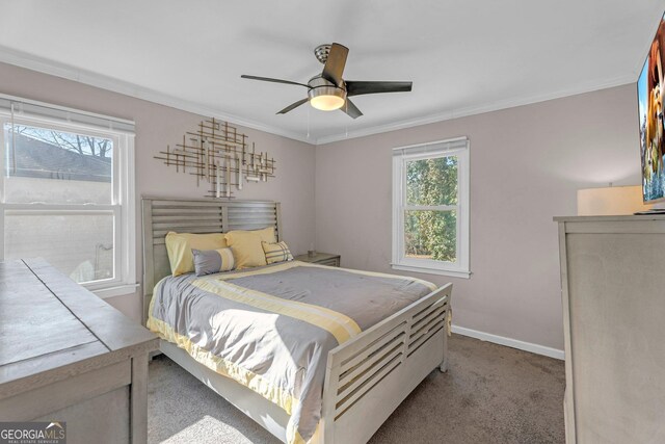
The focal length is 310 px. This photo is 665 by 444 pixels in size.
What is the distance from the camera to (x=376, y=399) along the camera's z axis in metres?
1.82

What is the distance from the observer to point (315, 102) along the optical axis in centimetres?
212

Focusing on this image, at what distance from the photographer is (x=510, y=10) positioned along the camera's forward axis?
179 cm

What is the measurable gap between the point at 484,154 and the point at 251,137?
2.77 metres

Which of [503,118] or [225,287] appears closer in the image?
[225,287]

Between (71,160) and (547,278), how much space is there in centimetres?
448

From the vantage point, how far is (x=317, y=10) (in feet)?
5.82

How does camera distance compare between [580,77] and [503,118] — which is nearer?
[580,77]

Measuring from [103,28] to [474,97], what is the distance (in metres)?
3.09

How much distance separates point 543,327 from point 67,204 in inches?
176

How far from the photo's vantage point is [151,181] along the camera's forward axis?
3049mm

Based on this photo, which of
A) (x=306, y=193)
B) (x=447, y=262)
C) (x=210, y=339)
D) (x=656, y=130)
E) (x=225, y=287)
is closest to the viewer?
(x=656, y=130)

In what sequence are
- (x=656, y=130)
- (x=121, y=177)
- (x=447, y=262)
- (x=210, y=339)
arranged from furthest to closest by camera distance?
(x=447, y=262) → (x=121, y=177) → (x=210, y=339) → (x=656, y=130)

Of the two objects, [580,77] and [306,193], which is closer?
[580,77]

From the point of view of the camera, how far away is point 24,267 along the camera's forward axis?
1.50 metres

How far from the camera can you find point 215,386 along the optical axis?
7.03 ft

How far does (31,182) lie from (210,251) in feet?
4.78

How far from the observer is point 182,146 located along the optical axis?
327 cm

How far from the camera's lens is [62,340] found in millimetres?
653

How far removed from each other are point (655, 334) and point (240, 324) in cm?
185

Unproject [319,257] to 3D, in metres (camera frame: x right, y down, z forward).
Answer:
(-0.18, 0.49, 4.28)

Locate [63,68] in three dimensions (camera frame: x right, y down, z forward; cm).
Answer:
(-215, -123, 246)

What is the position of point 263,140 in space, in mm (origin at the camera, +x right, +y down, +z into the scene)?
(-918, -1077, 4074)
